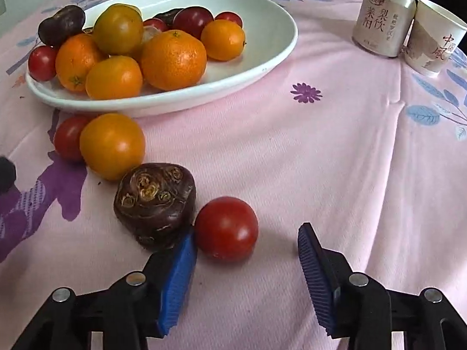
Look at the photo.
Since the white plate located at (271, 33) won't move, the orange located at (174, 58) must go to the right in the image to meet it.
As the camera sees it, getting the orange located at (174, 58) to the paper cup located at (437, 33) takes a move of 0.254m right, 0.075m up and 0.052m forward.
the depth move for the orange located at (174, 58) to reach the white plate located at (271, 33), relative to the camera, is farther
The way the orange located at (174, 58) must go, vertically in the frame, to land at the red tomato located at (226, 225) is down.
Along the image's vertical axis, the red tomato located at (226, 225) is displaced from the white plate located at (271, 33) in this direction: down.
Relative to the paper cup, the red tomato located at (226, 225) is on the left in the image.
